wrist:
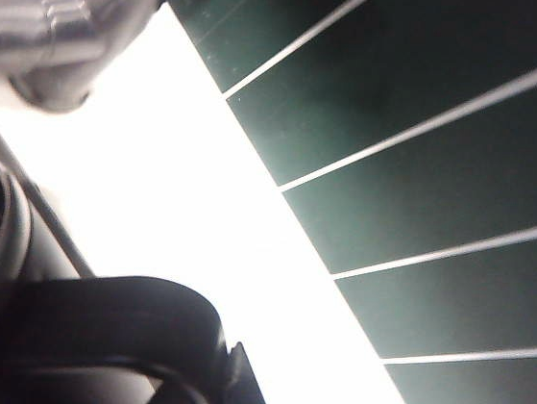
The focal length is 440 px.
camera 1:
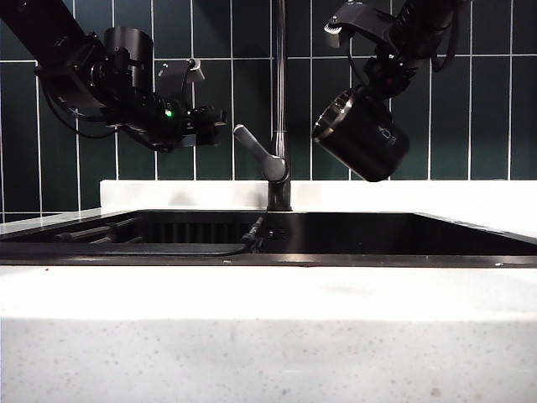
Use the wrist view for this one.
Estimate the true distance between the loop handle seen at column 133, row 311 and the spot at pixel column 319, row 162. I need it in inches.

8.4

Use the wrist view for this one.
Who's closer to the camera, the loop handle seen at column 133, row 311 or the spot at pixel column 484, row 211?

loop handle seen at column 133, row 311

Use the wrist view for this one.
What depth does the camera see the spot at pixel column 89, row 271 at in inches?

10.2

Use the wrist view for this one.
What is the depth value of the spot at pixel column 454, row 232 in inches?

10.2

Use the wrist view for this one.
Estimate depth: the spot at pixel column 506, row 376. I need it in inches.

11.3

